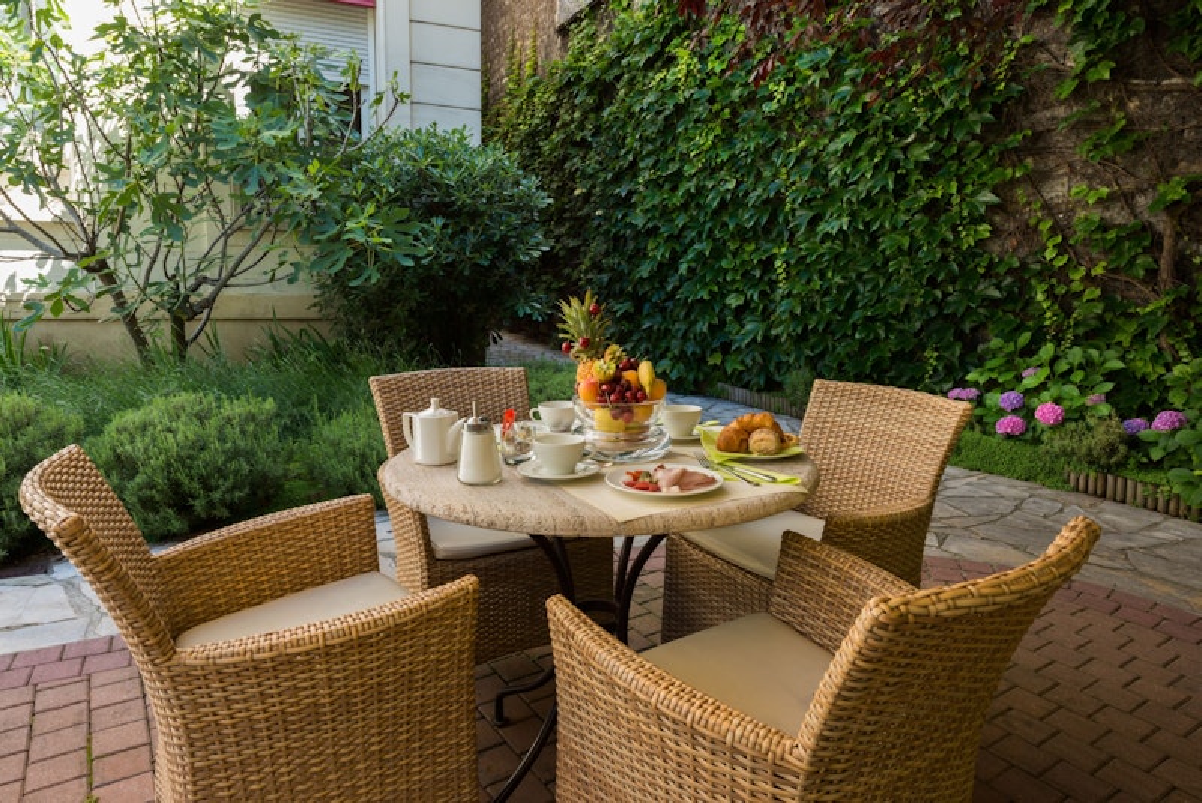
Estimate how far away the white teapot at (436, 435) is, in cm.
194.9
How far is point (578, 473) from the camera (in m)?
1.878
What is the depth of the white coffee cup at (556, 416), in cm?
227.7
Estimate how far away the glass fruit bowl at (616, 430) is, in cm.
204.9
